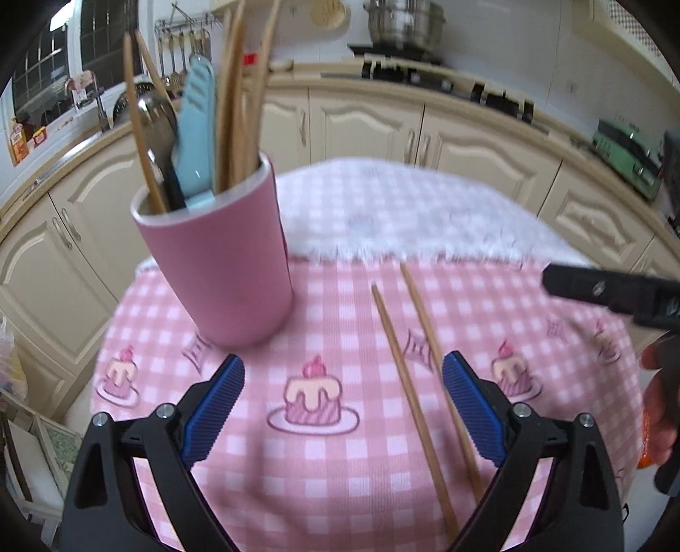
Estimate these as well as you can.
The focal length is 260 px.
- the pink cup at pixel <221, 259> camera depth: 11.3 cm
- the light blue utensil at pixel <193, 127> depth: 11.8 cm
- closest between point <161, 293> and point <528, 142>: Point <161, 293>
- camera range to point <491, 306>: 19.8 cm
- measured distance the pink cup at pixel <221, 259> to the light blue utensil at pixel <193, 127>: 9.0 cm
- distance between point <459, 190> and point <431, 133>: 43.4 cm
